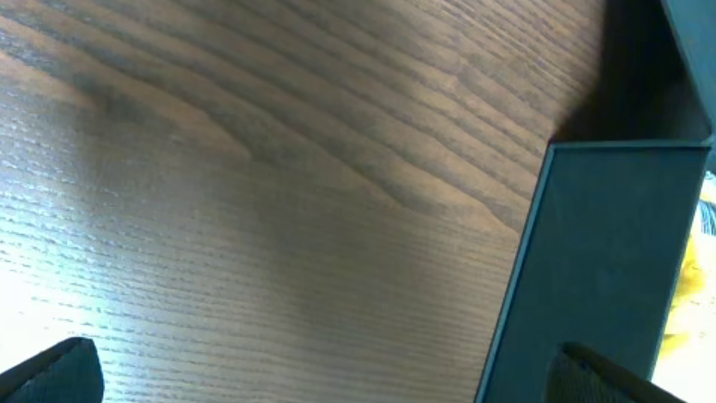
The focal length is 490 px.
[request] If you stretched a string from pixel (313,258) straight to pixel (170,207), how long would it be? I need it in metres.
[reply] 0.068 metres
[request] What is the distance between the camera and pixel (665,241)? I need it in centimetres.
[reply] 22.0 centimetres
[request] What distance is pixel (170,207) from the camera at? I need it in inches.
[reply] 7.4 inches
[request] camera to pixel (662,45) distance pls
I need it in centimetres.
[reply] 32.7 centimetres
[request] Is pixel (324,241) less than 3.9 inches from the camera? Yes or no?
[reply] no
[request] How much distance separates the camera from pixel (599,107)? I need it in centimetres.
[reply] 30.3 centimetres
